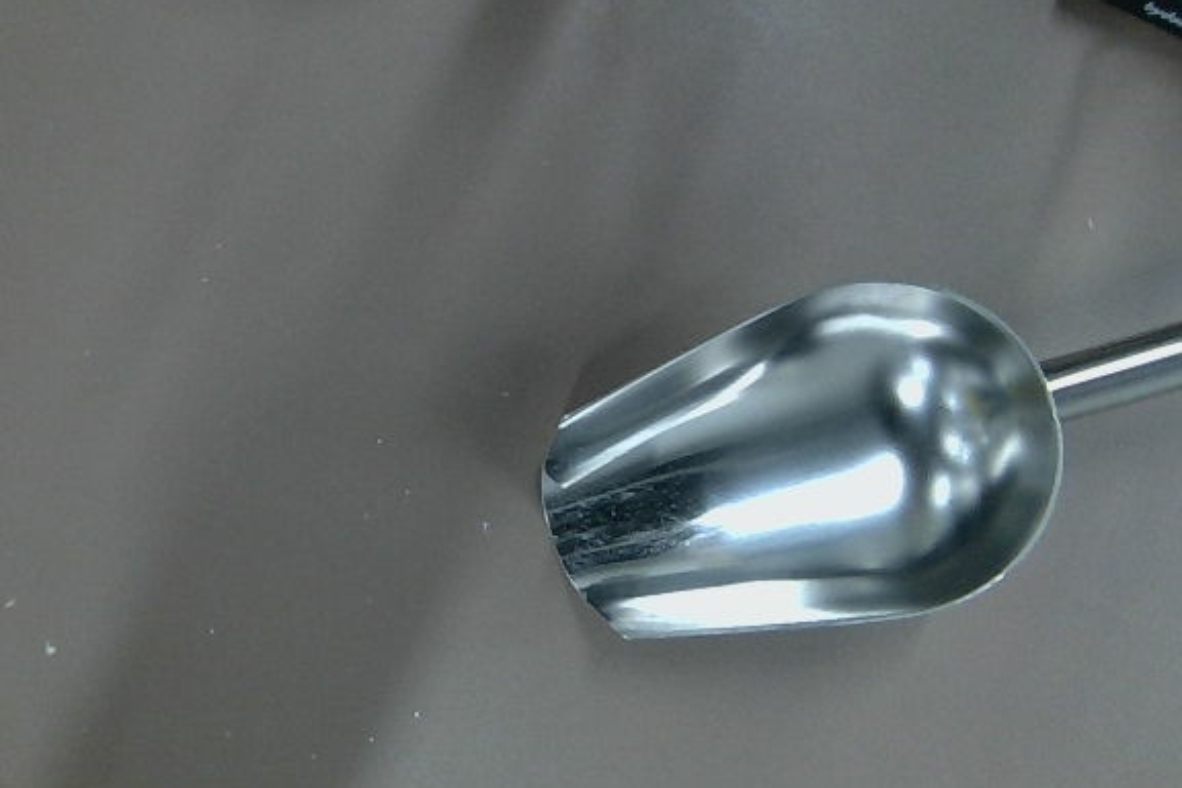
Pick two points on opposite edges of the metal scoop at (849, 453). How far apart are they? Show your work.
Physical size ≈ 14.9 cm
Edges: (542, 480), (1062, 436)
Size in pixels = √((1062 - 542)² + (480 - 436)²) = 522 px
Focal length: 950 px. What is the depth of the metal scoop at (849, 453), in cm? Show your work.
Depth = focal length × physical size / size in pixels = 950 × 14.9 / 522 = 27.1 cm
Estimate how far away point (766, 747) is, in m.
0.293
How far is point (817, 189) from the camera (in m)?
0.308
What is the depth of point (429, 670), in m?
0.295
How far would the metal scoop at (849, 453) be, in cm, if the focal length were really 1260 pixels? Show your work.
Depth = focal length × physical size / size in pixels = 1260 × 14.9 / 522 = 36.0 cm
